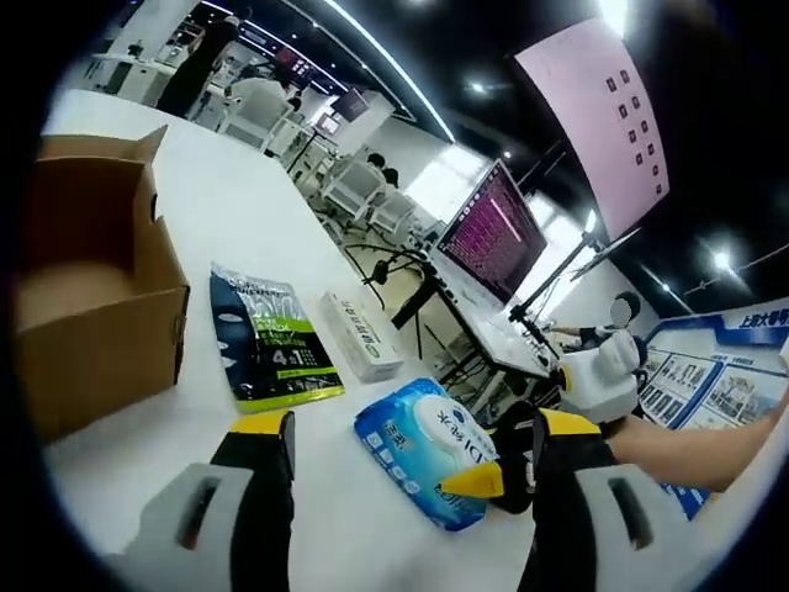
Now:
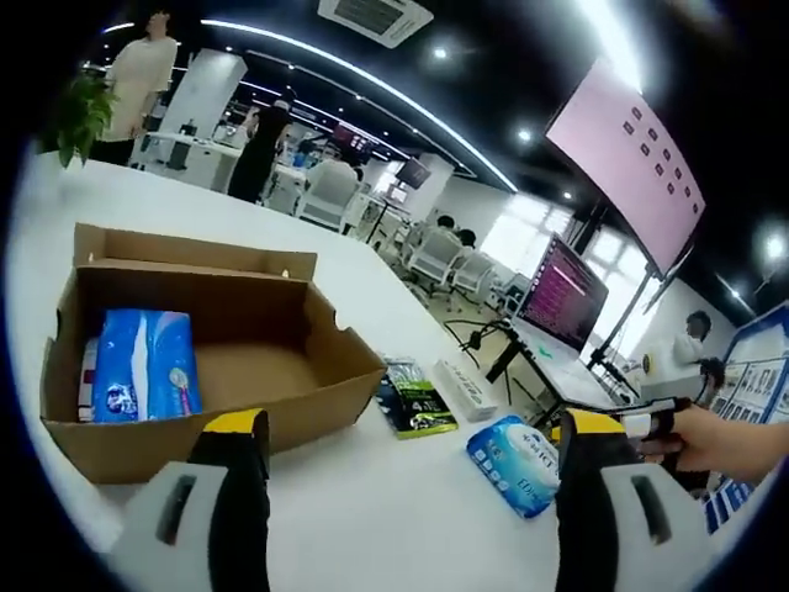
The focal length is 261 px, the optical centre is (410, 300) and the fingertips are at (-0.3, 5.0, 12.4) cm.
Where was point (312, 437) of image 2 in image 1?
[116, 404]
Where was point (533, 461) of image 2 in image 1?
[456, 456]
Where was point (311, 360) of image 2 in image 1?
[134, 281]
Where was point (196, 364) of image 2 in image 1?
out of view
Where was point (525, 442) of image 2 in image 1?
[443, 425]
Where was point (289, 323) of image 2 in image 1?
[119, 228]
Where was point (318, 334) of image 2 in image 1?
[136, 237]
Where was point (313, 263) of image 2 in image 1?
[160, 140]
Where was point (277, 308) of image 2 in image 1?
[105, 206]
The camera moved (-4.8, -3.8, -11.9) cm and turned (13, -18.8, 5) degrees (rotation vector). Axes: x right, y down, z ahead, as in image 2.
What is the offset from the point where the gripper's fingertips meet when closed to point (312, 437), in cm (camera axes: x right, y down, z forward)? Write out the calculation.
In image 1: (116, 404)
Lens distortion: too large to triangulate
Depth by eye ≈ 21.0 cm
Right of the camera ≈ -9.3 cm
Down from the camera ≈ 13.0 cm
From the fingertips = (right, down, depth) − fingertips = (-9.3, 13.0, 21.0) − (-0.3, 5.0, 12.4) = (-9.0, 8.0, 8.6) cm
Between the fingers? no
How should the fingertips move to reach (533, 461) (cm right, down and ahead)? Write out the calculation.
In image 1: (456, 456)
Lens distortion: too large to triangulate
Depth by eye ≈ 24.6 cm
Right of the camera ≈ 15.0 cm
Down from the camera ≈ 19.7 cm
From the fingertips = (right, down, depth) − fingertips = (15.0, 19.7, 24.6) − (-0.3, 5.0, 12.4) = (15.3, 14.7, 12.2) cm
Between the fingers? no
